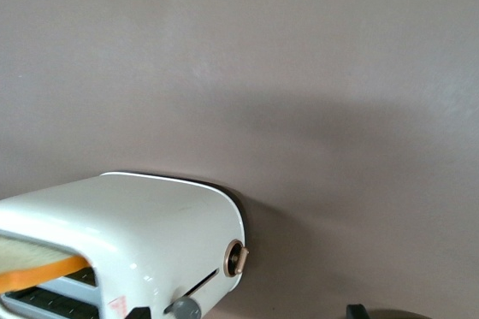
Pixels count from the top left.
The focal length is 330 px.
Report the distance the grey round button at (186,310) lies ahead of the fingertips along the gripper's heading. 95 millimeters.
Which way, up or down in its own camera frame, should the end effector shift to point directly at the grey round button at (186,310)? Down.
Looking at the image, how far left or right of the fingertips is the grey round button at (186,310)? 58 millimeters to the left.
